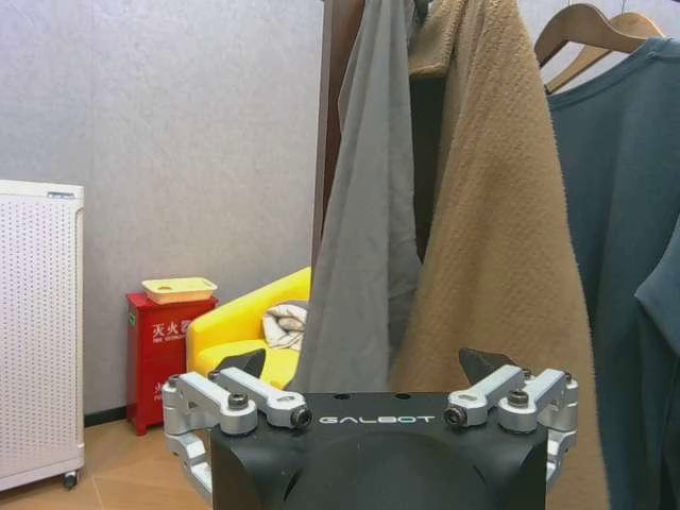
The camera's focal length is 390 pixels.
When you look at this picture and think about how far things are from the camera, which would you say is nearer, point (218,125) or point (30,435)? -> point (30,435)
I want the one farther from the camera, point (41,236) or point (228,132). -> point (228,132)
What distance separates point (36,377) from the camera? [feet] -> 4.4
